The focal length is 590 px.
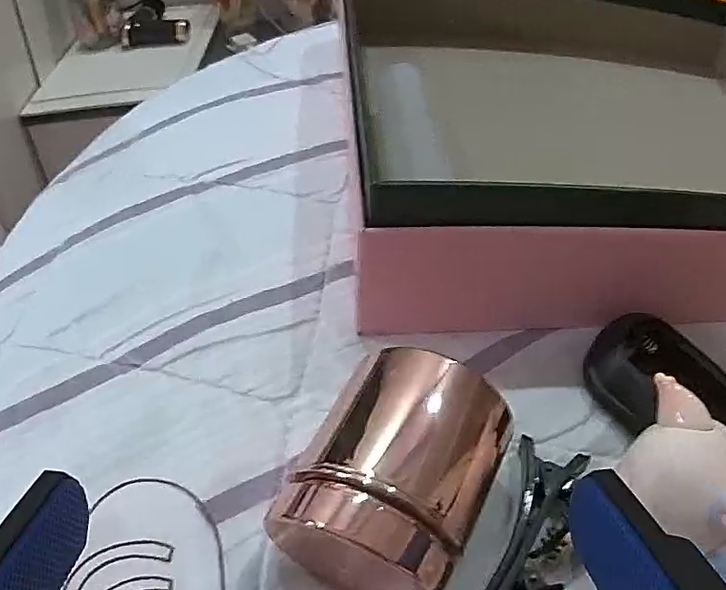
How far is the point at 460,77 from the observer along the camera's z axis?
309 mm

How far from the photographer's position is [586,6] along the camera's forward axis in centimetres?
32.6

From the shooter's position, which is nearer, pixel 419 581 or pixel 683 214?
pixel 419 581

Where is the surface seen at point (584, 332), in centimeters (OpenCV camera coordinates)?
(7.7, 1.3, 19.5)

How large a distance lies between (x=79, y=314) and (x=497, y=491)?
5.89 inches

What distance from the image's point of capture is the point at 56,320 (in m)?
0.19

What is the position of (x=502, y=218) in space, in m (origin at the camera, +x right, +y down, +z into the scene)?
(0.038, -0.021, 0.158)

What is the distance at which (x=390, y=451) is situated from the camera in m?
0.12

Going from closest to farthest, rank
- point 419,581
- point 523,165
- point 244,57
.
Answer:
point 419,581 < point 523,165 < point 244,57

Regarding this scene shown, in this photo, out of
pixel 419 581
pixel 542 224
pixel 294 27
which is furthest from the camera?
pixel 294 27

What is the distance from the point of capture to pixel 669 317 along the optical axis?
0.19 metres

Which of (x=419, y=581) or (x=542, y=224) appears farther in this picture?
(x=542, y=224)

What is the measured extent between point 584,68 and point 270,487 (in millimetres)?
308

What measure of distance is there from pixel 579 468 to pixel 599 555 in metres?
0.06

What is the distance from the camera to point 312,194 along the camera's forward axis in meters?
0.24

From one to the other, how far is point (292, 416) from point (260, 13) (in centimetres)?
106.6

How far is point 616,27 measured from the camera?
0.34m

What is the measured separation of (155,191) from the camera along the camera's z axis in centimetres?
23.7

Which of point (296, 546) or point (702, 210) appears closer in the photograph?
point (296, 546)

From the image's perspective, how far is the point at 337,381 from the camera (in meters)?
0.18

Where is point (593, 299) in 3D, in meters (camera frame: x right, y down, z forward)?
(0.076, 0.001, 0.183)

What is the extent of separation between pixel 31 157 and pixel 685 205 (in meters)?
1.00

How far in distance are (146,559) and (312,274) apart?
11.3 centimetres
